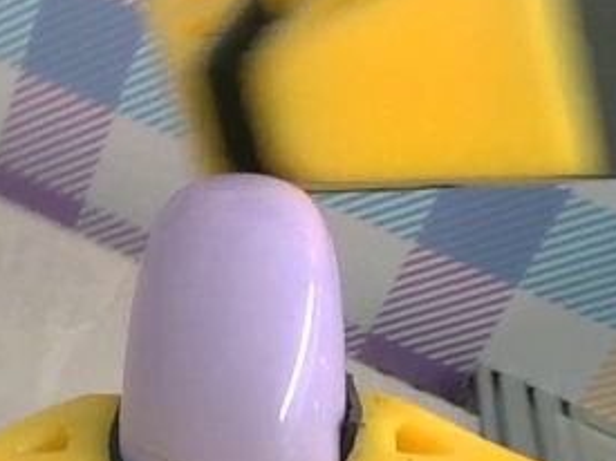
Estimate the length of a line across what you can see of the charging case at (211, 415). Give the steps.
Physical span ≈ 1.9 cm
Opposite edges: (119, 415), (346, 415)
Apparent span = 346 − 119 = 227 px
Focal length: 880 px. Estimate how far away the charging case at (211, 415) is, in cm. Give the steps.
Depth = focal length × physical span ÷ apparent span = 880 × 1.9 ÷ 227 = 7.4 cm
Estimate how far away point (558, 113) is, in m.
0.098
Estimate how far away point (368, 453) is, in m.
0.074
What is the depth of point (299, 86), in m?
0.095
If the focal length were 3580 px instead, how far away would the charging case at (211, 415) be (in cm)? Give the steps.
Depth = focal length × physical span ÷ apparent span = 3580 × 1.9 ÷ 227 = 30.0 cm
